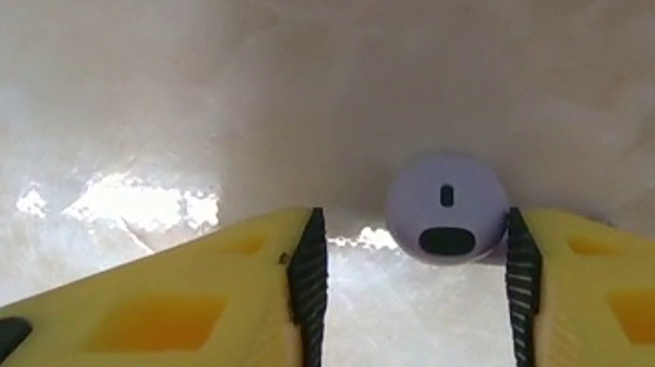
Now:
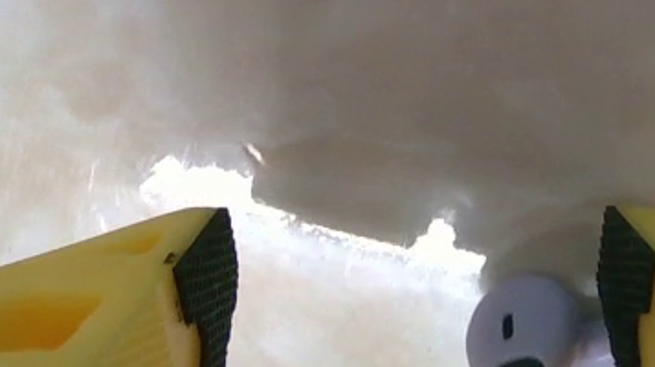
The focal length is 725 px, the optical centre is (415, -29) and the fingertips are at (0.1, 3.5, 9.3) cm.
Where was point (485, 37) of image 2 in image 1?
[368, 104]
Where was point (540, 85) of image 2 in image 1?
[423, 143]
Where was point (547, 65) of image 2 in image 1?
[429, 124]
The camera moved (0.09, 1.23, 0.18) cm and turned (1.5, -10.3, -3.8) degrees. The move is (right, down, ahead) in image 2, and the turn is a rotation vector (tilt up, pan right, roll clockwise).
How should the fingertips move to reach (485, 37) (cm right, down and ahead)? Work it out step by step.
In image 1: (368, 104)
Lens distortion: small
Without the rotation = (368, 104) rotated by (-1.5, 10.3, 3.8) degrees = (489, 125)
Parallax in y = 125 − 37 = 88 px
Pixels from centre = 125 − (-29) = 154 px
Depth = (focal length × move down − pixels from centre × move ahead) / parallax = (725 × 1.23 − 154 × 0.18) / 88 = (891.75 − 27.72) / 88 = 864.03 / 88 = 9.8 cm
Right of the camera = (x − centre x) × depth / focal length = (485 − 415) × 9.8 / 725 = 0.9 cm
Down from the camera = (y − centre y) × depth / focal length = (37 − (-29)) × 9.8 / 725 = 0.9 cm
From the fingertips = (right, down, depth) − fingertips = (0.9, 0.9, 9.8) − (0.1, 3.5, 9.3) = (0.8, -2.6, 0.5) cm
Between the fingers? no
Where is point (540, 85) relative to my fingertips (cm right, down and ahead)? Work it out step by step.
In image 1: (423, 143)
Lens distortion: small
Without the rotation = (423, 143) rotated by (-1.5, 10.3, 3.8) degrees = (543, 171)
Parallax in y = 171 − 85 = 86 px
Pixels from centre = 171 − (-29) = 200 px
Depth = (focal length × move down − pixels from centre × move ahead) / parallax = (725 × 1.23 − 200 × 0.18) / 86 = (891.75 − 36) / 86 = 855.75 / 86 = 10.0 cm
Right of the camera = (x − centre x) × depth / focal length = (540 − 415) × 10.0 / 725 = 1.7 cm
Down from the camera = (y − centre y) × depth / focal length = (85 − (-29)) × 10.0 / 725 = 1.6 cm
From the fingertips = (right, down, depth) − fingertips = (1.7, 1.6, 10.0) − (0.1, 3.5, 9.3) = (1.6, -1.9, 0.7) cm
Between the fingers? maybe
